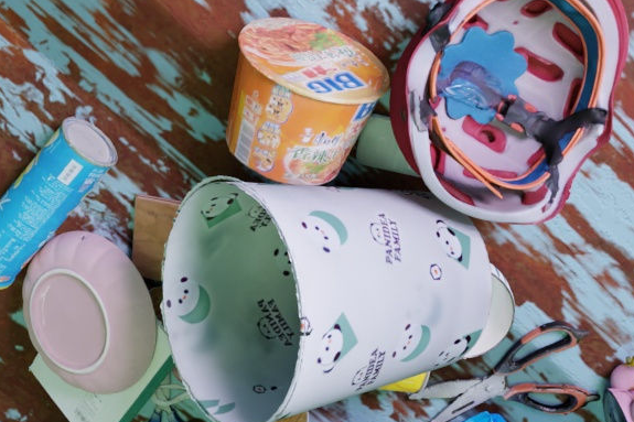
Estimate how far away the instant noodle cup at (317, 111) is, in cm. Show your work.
Edge pixels: (305, 21), (305, 184)
True size: about 15.9 cm
Size in pixels = 184 - 21 = 163 px
Focal length: about 1010 px
Depth = focal length * true size / size in pixels = 1010 * 15.9 / 163 = 98.5 cm
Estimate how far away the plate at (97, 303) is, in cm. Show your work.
Edge pixels: (90, 232), (90, 393)
True size: about 18.1 cm
Size in pixels = 393 - 232 = 161 px
Depth = focal length * true size / size in pixels = 1010 * 18.1 / 161 = 113.5 cm
